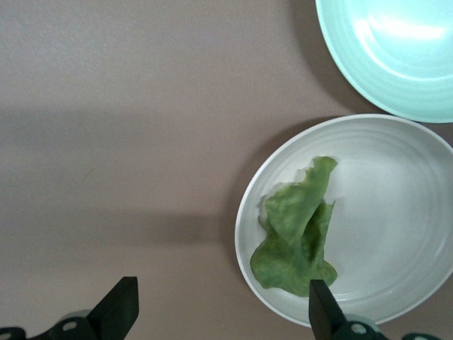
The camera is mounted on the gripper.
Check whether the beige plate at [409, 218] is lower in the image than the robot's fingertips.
No.
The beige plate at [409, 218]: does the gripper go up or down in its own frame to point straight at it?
Up.
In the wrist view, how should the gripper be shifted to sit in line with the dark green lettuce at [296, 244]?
Right: 5.2cm, up: 1.1cm.
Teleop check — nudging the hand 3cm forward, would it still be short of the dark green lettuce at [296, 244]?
Yes.
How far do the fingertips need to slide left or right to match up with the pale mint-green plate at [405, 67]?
Right: 13.3cm.
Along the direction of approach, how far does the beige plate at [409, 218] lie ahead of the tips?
9.6cm.
